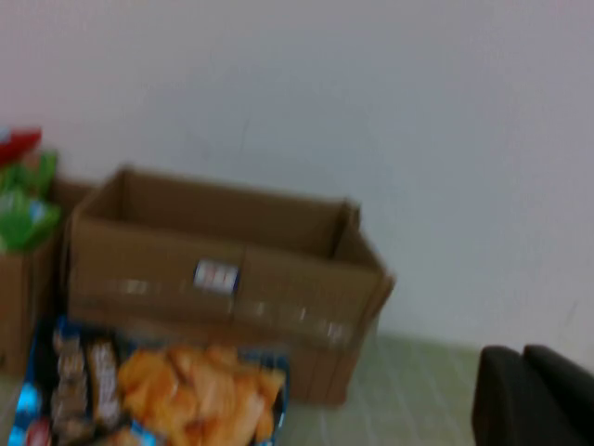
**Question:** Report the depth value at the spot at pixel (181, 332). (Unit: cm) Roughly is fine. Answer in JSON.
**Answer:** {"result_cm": 53}

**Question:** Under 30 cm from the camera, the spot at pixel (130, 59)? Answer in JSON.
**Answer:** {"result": false}

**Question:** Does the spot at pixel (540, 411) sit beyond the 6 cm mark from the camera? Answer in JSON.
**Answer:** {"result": true}

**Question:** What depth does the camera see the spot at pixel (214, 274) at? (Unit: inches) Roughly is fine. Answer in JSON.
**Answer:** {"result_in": 20}

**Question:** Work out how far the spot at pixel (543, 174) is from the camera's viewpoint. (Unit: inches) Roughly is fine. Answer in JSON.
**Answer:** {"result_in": 26}

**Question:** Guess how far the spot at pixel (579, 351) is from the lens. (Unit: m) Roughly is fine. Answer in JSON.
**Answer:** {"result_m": 0.77}

